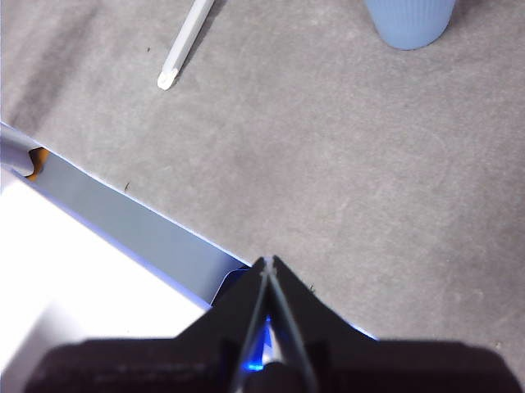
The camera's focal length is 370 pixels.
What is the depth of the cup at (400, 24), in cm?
27.2
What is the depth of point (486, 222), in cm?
25.6
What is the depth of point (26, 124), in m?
0.466
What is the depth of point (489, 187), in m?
0.260
